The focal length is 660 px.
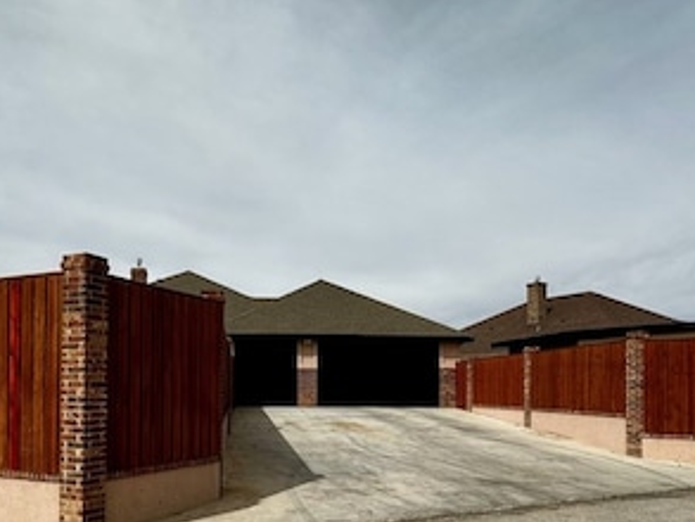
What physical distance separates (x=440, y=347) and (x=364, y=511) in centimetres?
1985

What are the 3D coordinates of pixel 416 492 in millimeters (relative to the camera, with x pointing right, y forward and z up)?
(1079, 10284, -3728)

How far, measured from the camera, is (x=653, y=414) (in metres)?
15.9

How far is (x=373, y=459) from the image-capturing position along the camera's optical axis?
13.7 meters

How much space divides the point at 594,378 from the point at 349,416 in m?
7.80

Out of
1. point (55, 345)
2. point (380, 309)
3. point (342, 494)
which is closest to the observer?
point (55, 345)

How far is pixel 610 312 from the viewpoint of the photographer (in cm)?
3183

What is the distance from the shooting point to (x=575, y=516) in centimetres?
897

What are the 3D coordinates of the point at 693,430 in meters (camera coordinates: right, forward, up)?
(7.54, 15.12, -3.87)

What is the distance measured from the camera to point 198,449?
29.0 feet

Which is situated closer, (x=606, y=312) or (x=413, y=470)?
(x=413, y=470)

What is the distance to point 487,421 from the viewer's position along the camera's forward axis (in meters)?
22.9

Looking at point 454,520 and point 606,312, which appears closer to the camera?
point 454,520

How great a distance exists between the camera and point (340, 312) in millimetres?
28532

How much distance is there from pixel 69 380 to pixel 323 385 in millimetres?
20600

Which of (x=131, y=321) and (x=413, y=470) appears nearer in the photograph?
(x=131, y=321)

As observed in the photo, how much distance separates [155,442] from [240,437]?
8240mm

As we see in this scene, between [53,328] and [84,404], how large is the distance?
1.01m

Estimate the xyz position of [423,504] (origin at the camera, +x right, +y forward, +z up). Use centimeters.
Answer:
(109, 935, -357)

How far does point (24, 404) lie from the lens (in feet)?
23.4

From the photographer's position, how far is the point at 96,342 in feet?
23.3

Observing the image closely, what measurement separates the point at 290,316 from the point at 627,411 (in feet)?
47.9

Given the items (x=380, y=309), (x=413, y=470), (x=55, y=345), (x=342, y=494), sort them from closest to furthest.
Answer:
(x=55, y=345)
(x=342, y=494)
(x=413, y=470)
(x=380, y=309)
